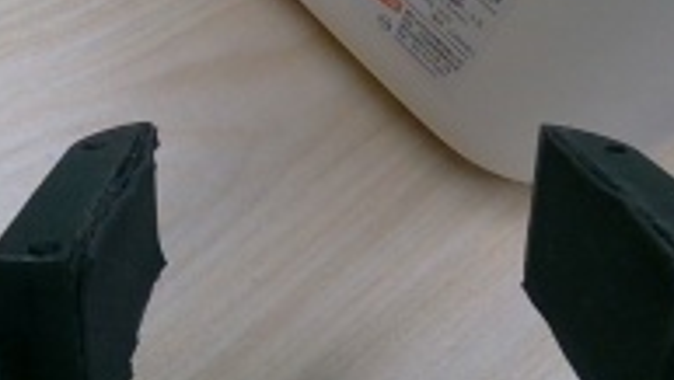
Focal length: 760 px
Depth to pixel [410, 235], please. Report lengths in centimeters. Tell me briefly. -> From the viewpoint of this photo, pixel [410, 235] is 16.7cm away.
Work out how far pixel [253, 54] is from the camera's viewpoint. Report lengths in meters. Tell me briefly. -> The distance between the lens and pixel [253, 54] is 0.179m.
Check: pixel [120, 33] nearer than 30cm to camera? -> yes
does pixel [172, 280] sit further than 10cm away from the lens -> yes
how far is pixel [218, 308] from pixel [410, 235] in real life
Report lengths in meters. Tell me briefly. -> The distance separating pixel [410, 235] and pixel [218, 308] is roughly 0.045m.
